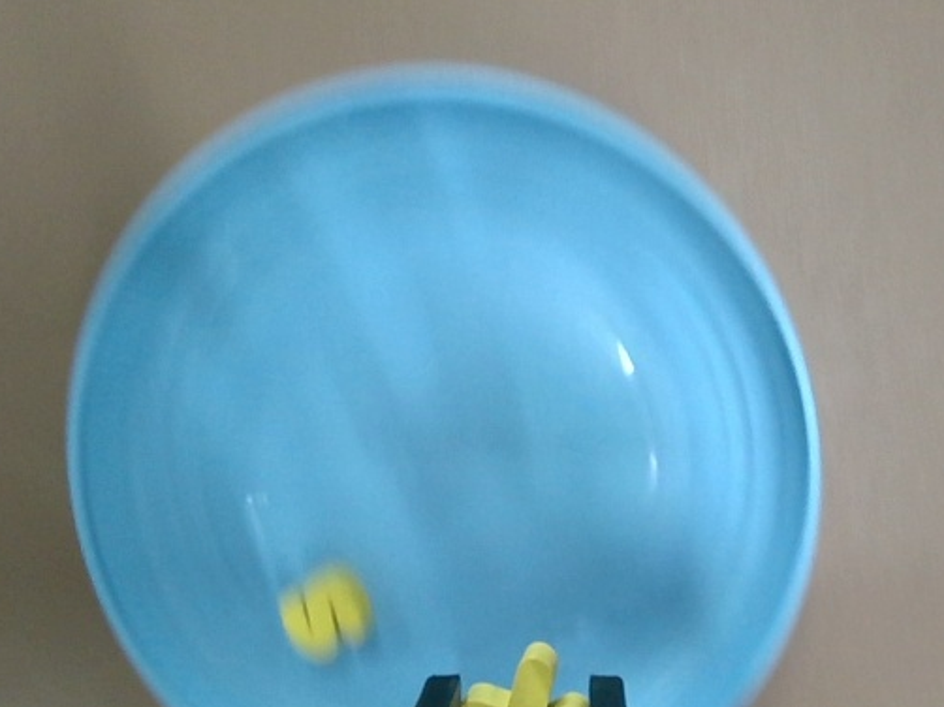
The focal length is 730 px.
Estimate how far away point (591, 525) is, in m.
0.206
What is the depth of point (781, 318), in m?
0.178
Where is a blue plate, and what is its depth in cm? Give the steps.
Position in the image: (452, 322)
Edge pixels: (67, 462), (810, 389)
Apparent size = √((810 − 67)² + (462 − 389)²) = 747 px
Actual size ≈ 19.5 cm
Distance from the camera = focal length × actual size / apparent size = 730 × 19.5 / 747 = 19.1 cm
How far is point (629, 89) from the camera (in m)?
0.196
